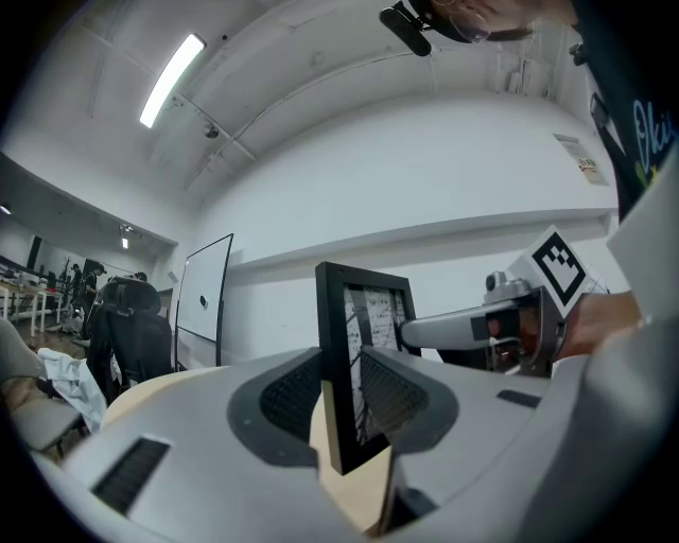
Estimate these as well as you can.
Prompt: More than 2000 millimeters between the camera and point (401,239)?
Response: No.

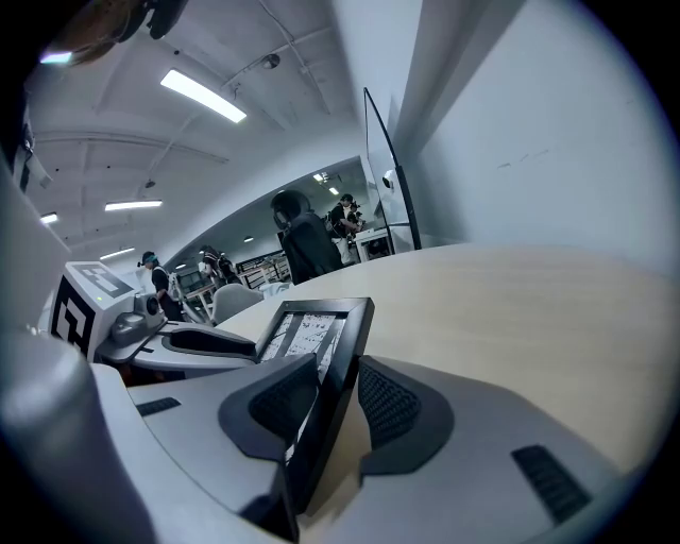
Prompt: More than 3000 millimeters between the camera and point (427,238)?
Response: No.

